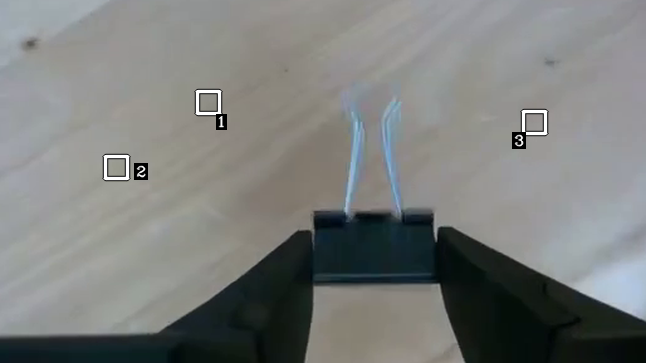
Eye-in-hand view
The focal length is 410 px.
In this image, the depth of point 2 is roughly 13.2 centimetres.
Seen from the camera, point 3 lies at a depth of 15.4 centimetres.
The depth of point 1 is 13.1 centimetres.
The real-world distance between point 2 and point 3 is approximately 15.1 centimetres.
